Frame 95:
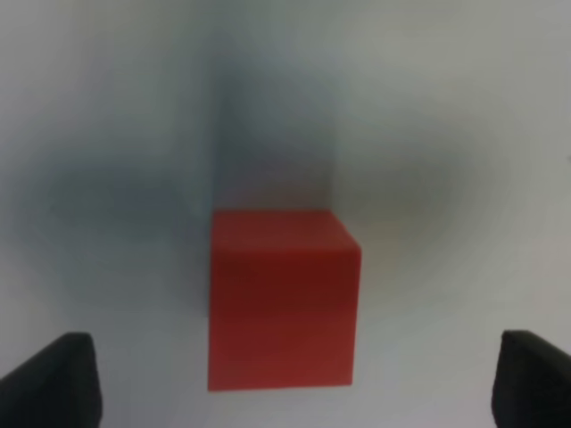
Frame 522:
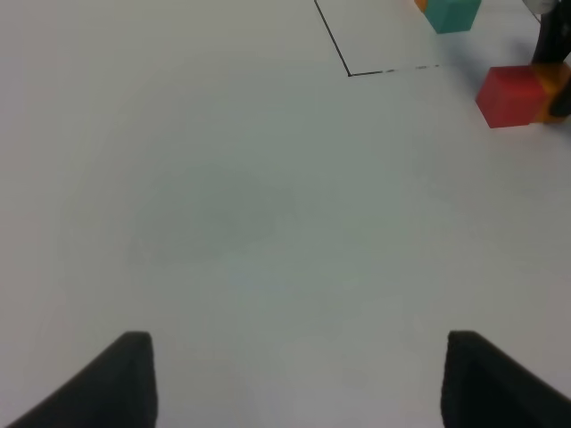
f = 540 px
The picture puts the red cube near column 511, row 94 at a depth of 47cm.
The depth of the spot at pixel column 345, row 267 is 40cm.
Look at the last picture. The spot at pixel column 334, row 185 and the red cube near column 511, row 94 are 17cm apart.
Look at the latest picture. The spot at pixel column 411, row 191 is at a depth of 45cm.
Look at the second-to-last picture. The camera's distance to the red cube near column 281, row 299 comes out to 14cm.
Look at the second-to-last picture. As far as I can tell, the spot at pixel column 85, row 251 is 17cm from the camera.
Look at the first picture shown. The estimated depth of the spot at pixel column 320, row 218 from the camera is 17cm.
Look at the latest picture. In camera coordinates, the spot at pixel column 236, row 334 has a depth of 36cm.
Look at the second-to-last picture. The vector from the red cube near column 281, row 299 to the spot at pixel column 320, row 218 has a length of 4cm.
